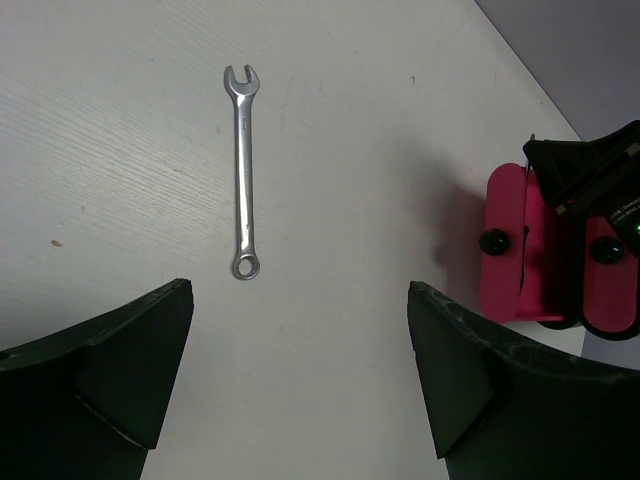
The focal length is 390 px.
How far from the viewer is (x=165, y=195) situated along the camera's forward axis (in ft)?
1.03

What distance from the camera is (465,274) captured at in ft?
1.73

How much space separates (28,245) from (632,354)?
933 millimetres

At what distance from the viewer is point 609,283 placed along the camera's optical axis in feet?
1.38

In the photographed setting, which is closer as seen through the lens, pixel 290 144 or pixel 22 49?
pixel 22 49

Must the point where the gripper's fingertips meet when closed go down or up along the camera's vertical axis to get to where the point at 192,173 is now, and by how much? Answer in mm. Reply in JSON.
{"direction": "up", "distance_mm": 75}

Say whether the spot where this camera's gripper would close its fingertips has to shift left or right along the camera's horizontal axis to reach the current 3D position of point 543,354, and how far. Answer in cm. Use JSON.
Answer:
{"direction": "right", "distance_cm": 5.2}

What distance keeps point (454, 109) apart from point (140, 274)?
42.8 cm

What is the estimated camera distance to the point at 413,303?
0.14 m

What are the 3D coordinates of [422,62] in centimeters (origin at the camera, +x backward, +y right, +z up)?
(-47.5, 13.4, 22.1)

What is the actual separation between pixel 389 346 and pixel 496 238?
0.17 meters

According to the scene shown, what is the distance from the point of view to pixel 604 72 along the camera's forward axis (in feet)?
1.89

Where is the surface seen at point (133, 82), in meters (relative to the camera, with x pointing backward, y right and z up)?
(-0.300, -0.138, 0.124)

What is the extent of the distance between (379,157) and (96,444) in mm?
400

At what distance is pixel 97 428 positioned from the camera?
0.09m

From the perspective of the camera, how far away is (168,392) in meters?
0.12

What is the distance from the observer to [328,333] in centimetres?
40.5

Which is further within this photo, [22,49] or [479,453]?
[22,49]

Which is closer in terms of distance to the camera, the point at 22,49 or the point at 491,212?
the point at 22,49

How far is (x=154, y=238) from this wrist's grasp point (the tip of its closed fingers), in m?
0.20

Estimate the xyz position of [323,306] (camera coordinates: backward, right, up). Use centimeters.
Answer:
(-40.1, 1.1, -6.4)

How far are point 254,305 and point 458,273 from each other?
0.967ft

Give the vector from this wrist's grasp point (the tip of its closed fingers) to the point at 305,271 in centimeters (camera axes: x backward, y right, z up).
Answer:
(-23.9, -0.2, -1.1)

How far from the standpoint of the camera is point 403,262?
46.2cm

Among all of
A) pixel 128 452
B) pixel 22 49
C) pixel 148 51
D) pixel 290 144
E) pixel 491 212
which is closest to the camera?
pixel 128 452

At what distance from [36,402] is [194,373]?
0.915 feet

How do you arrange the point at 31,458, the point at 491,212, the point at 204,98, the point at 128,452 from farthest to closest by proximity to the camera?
the point at 491,212
the point at 204,98
the point at 128,452
the point at 31,458
